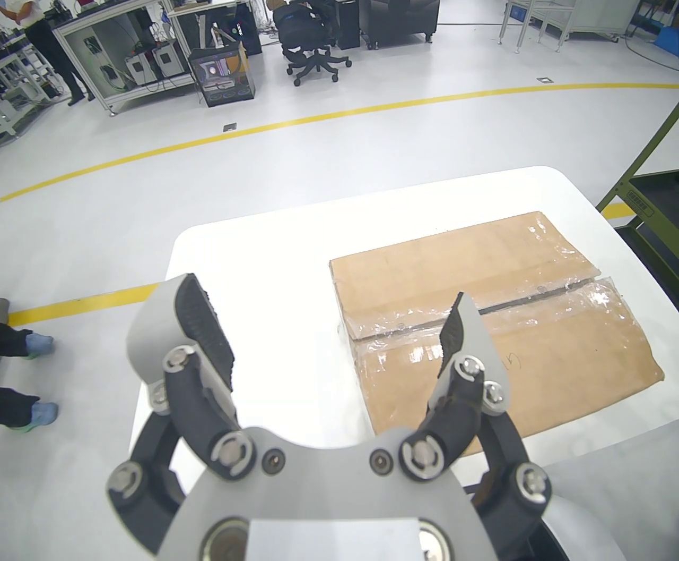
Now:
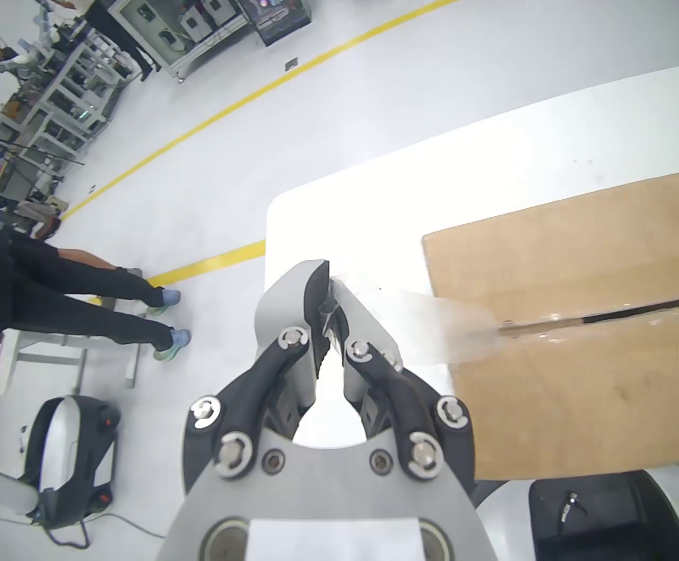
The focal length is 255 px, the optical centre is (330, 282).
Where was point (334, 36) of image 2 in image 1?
[272, 115]
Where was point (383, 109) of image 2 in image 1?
[306, 181]
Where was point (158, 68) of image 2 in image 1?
[91, 97]
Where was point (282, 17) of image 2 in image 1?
[228, 87]
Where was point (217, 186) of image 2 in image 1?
[128, 220]
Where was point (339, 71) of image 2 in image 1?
[273, 143]
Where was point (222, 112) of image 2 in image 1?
[150, 152]
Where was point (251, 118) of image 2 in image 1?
[181, 163]
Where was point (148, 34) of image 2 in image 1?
[88, 65]
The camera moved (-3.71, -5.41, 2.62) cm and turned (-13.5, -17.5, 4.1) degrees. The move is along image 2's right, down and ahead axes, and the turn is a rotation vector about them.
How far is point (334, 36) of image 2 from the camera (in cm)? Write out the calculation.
Same point in image 1: (272, 115)
Lens distortion: too large to triangulate
Estimated depth: about 182.9 cm
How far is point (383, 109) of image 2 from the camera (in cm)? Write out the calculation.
Same point in image 1: (306, 181)
Lens distortion: small
Without the rotation = (306, 181) rotated by (13.5, 17.5, -4.1) degrees = (376, 100)
Shift in y = 100 - 109 = -9 px, too small to triangulate
Estimated depth: about 141.8 cm
